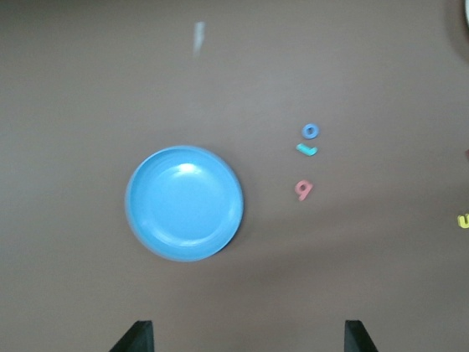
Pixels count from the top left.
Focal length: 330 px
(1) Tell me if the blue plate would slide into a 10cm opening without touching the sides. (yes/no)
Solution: no
